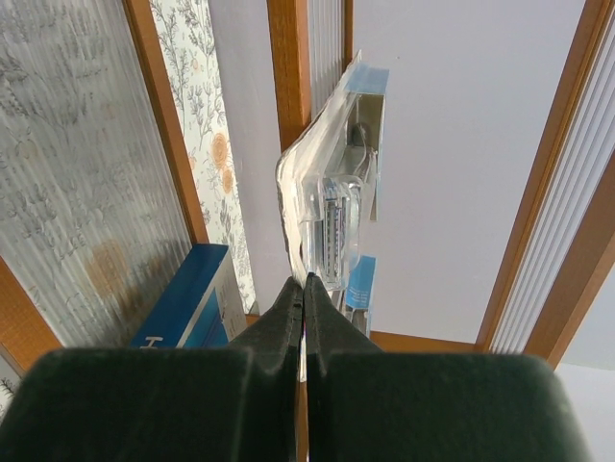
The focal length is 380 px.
I want to know how far the blue box at (187, 298) is from the camera. (in millimetres) A rough figure will do.
283 mm
quick check: the razor pack at (336, 183) or the point at (125, 24) closer to cam?
The razor pack at (336, 183)
Does the point at (129, 85) fall at a range of less than 100 mm from the camera?
No
camera to the point at (342, 332) distance pls
(in millimetres) A rough figure will do.
89 mm
Pick the nearer of the point at (103, 224) and the point at (32, 248).
The point at (32, 248)
Order the point at (16, 188) and the point at (136, 89) by distance to the camera: which is closest?
The point at (16, 188)
how far is the blue box at (187, 298) from the razor pack at (336, 183) in real life
(in millimetres) A rough figure will do.
182 mm
Judging from the image, how far is the point at (125, 24) from the point at (129, 85) in millimetres? A rough figure will do.
39 mm
